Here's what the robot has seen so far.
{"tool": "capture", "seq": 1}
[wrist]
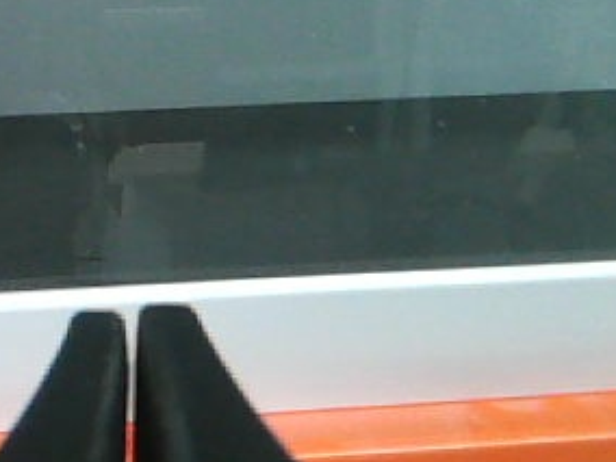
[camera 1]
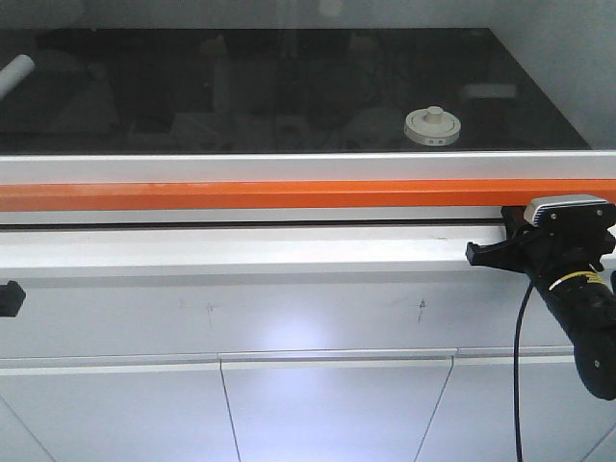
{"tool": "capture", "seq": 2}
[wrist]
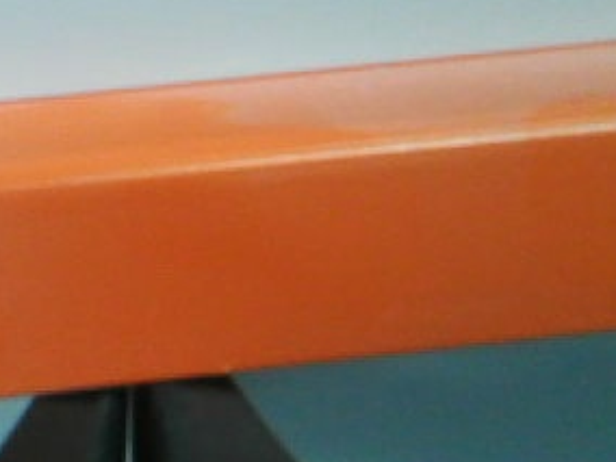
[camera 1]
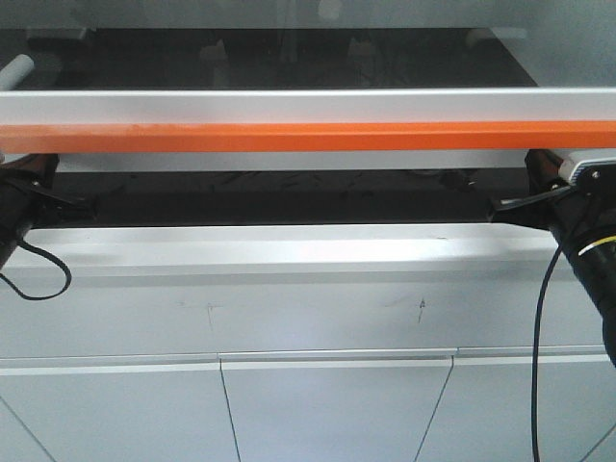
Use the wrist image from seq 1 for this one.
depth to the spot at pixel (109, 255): 64 centimeters.
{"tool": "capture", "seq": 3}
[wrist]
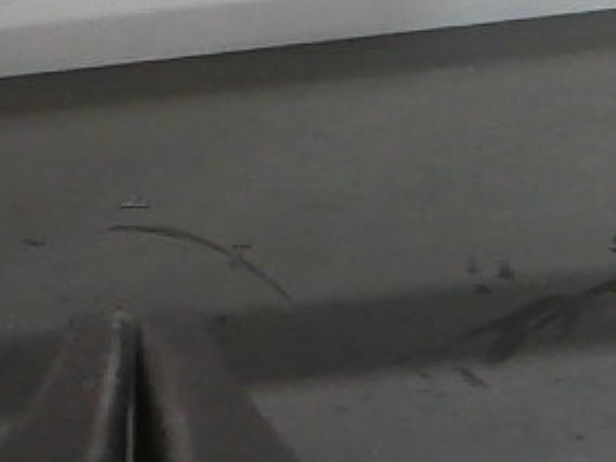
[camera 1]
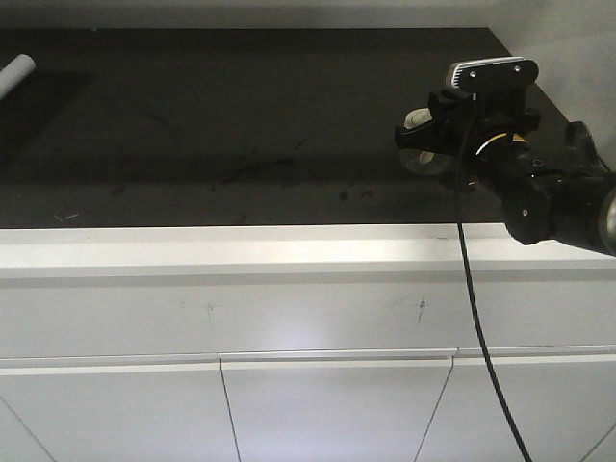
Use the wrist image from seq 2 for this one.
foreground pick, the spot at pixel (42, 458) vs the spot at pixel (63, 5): The spot at pixel (42, 458).
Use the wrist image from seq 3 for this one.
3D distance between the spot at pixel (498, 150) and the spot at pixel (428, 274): 20 centimeters.
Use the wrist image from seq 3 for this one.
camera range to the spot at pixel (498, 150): 78 centimeters.
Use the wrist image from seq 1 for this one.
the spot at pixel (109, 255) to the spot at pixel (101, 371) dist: 55 centimeters.
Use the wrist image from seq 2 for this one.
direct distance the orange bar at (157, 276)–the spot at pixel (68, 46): 3 centimeters.
